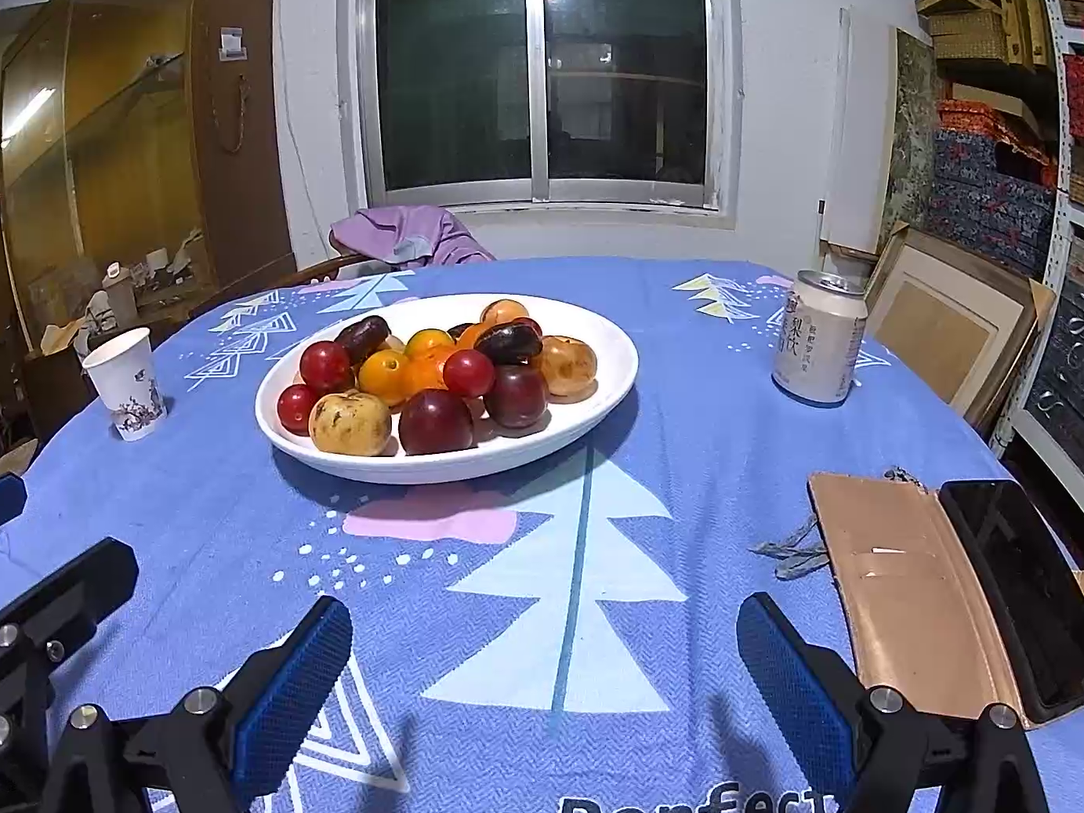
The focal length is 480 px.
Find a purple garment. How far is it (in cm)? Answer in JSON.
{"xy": [401, 234], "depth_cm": 105.4}
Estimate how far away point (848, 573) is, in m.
0.19
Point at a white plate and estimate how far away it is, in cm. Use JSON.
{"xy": [505, 450], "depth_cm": 22.0}
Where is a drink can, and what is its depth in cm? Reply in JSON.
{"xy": [824, 316], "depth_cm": 28.2}
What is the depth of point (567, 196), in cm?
132.9
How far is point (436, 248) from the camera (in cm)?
104.5
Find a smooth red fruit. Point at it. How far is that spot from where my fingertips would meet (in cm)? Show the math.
Where the fingertips would meet: at (550, 597), depth ~ 12.9 cm
Smooth red fruit: at (466, 372), depth ~ 24.7 cm
Ahead = object depth - fingertip depth = 24.7 - 12.9 = 11.8 cm
Right of the fingertips ~ -4.3 cm
Down from the fingertips ~ -8.4 cm
Total distance = sqrt(ahead**2 + right**2 + down**2) = sqrt(11.8**2 + (-4.3)**2 + (-8.4)**2) = 15.1 cm
